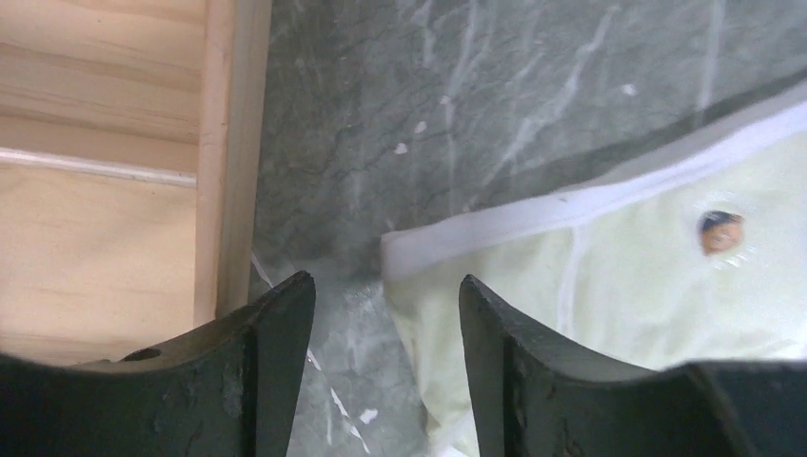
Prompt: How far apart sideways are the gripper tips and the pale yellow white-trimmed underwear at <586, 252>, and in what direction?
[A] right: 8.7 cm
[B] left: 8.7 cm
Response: [A]

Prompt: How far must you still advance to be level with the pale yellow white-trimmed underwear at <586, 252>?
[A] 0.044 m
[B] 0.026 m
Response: [B]

